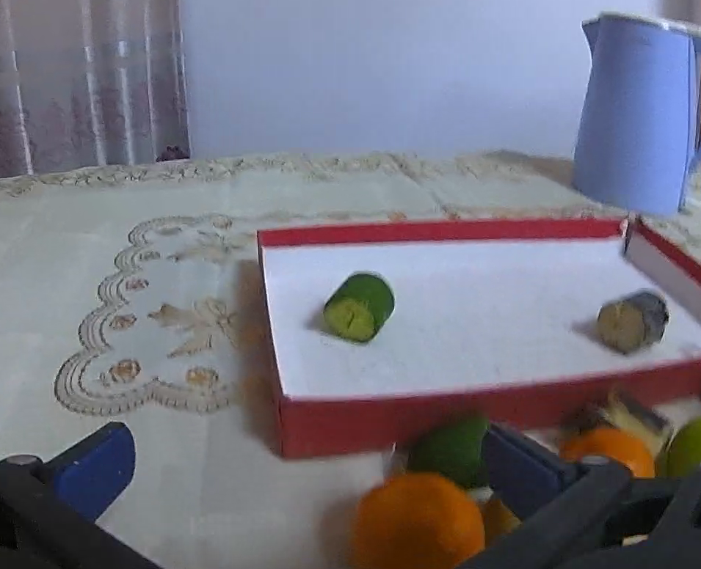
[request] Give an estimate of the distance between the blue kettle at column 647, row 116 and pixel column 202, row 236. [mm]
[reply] ~495 mm.
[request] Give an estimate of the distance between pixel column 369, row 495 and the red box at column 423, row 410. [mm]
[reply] ~59 mm.
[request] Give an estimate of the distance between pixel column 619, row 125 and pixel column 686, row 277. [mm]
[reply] ~265 mm.
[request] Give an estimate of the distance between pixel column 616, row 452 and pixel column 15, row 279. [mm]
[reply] ~408 mm.
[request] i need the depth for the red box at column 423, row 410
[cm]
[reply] ~22.1 cm.
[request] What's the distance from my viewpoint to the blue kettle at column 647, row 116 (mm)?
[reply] ~537 mm.
